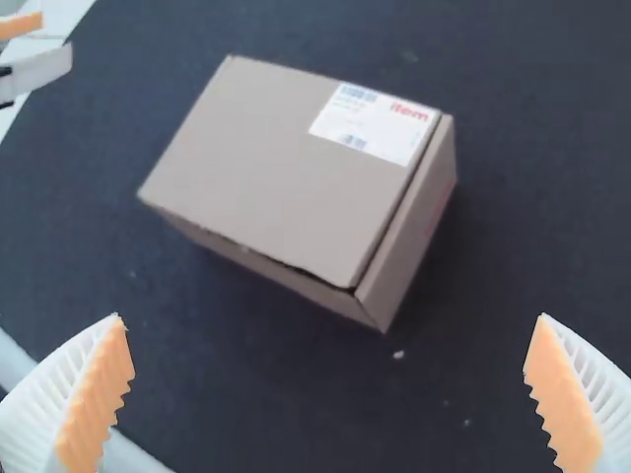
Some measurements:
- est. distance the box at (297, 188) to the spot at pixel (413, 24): 246mm
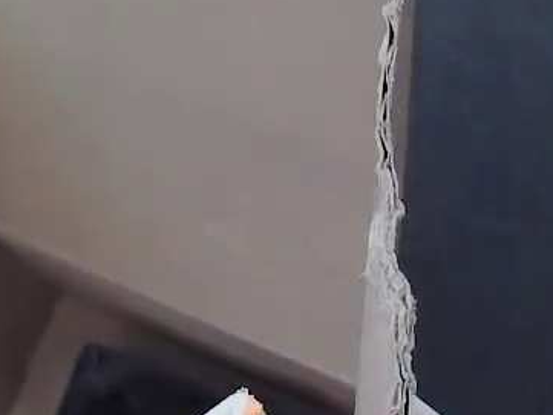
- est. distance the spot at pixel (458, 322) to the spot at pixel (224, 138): 146mm
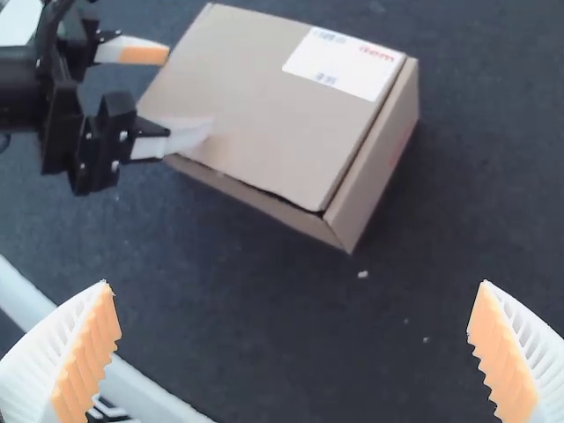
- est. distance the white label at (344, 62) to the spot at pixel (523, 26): 219mm
